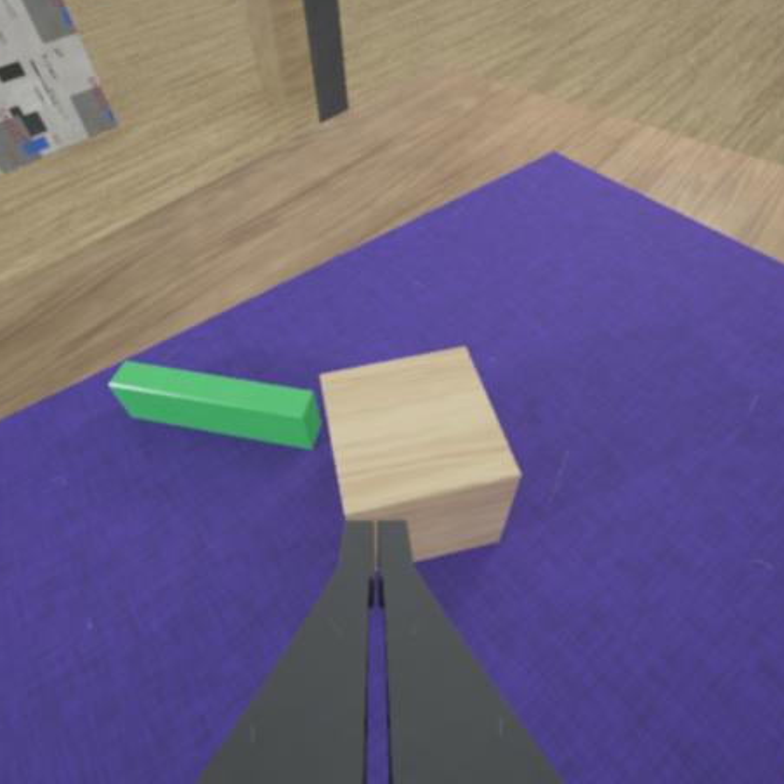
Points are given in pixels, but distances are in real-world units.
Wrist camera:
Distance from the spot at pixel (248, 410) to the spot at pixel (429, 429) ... 95 millimetres
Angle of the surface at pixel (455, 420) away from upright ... 90°
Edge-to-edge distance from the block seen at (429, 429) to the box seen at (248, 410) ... 13 millimetres
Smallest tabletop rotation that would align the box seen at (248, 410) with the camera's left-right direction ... 12°
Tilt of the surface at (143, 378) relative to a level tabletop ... 1°
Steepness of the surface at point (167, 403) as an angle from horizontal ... 89°
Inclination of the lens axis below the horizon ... 53°
